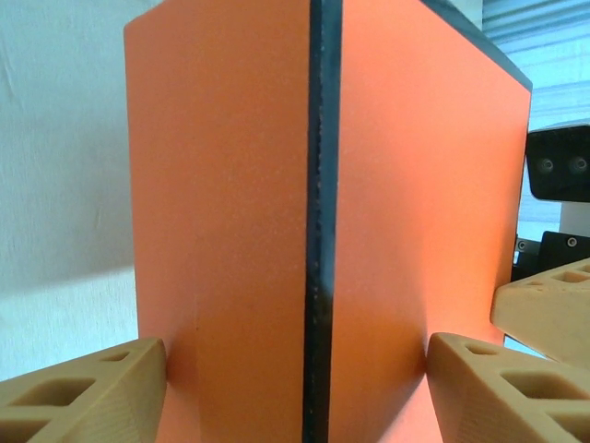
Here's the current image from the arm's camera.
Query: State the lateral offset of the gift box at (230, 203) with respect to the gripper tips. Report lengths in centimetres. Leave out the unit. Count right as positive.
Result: -1.2
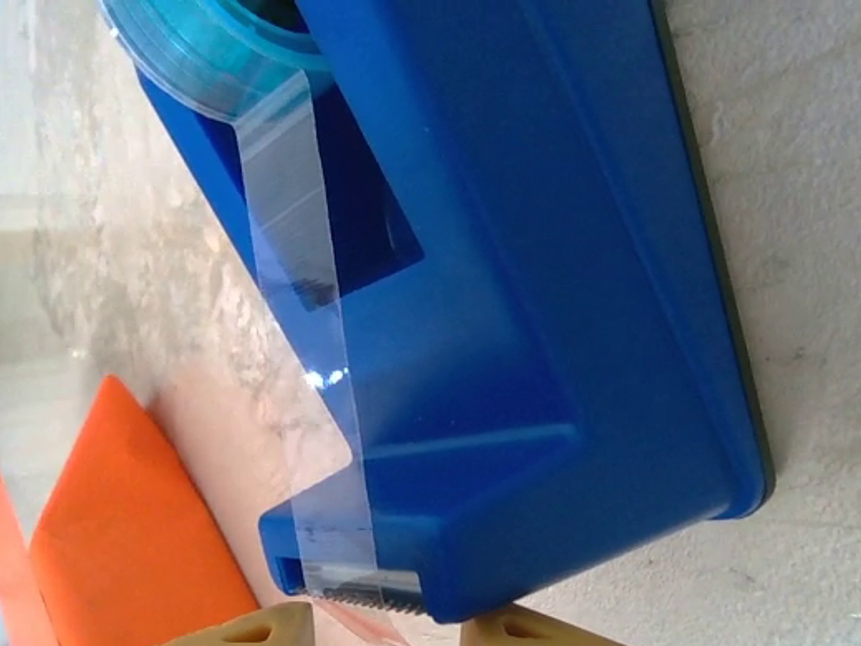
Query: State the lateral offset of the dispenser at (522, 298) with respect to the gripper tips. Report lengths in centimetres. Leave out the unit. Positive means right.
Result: 1.6
